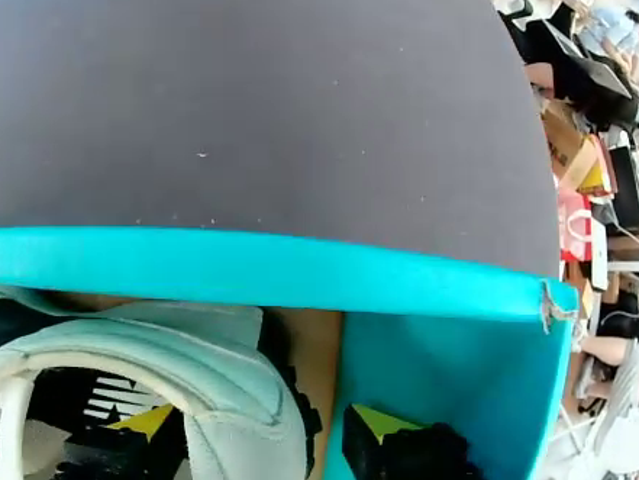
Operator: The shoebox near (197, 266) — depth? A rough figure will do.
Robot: around 36 millimetres
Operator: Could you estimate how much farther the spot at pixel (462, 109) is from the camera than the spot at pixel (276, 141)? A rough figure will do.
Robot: around 43 millimetres
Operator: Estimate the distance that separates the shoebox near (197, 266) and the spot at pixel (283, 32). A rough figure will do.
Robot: around 228 millimetres
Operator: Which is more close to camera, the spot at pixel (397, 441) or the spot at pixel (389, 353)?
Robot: the spot at pixel (397, 441)
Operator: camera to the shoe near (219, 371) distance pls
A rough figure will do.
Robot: around 75 millimetres
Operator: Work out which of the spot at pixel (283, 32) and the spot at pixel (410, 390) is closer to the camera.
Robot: the spot at pixel (410, 390)
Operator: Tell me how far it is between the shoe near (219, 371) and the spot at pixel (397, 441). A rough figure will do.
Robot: around 54 millimetres
